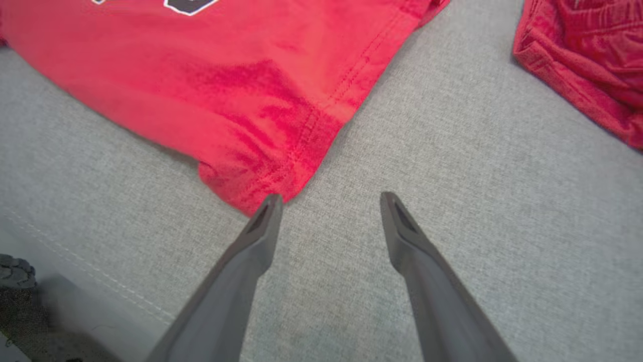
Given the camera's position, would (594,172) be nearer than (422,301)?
No

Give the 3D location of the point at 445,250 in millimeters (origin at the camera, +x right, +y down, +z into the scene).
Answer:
(63, 35, 123)

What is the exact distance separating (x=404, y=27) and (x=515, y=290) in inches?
6.39

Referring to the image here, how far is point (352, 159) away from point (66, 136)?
0.577ft

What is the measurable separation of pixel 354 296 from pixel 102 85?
192mm

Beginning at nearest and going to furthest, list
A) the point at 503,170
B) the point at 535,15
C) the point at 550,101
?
the point at 503,170 → the point at 550,101 → the point at 535,15

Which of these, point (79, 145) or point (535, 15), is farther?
point (535, 15)

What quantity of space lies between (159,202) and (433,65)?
0.624 feet

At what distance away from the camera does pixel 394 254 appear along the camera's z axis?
0.085m

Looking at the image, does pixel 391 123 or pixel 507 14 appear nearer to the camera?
pixel 391 123

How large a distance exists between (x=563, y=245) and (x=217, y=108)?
0.200 metres

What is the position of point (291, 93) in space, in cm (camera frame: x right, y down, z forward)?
(-1.5, -4.5, 12.9)

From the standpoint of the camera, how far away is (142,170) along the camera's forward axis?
138 millimetres

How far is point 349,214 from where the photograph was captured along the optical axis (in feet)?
0.421

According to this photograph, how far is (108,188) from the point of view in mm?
137

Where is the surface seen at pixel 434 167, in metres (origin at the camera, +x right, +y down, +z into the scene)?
(0.064, -0.007, 0.138)

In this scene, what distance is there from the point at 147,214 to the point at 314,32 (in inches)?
5.86

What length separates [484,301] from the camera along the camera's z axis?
4.57 inches

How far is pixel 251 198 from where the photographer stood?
123 mm

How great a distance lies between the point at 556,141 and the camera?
0.489ft

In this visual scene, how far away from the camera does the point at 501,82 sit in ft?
0.540

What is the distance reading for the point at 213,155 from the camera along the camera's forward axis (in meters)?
0.118

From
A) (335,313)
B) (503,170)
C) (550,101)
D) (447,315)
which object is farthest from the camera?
(550,101)
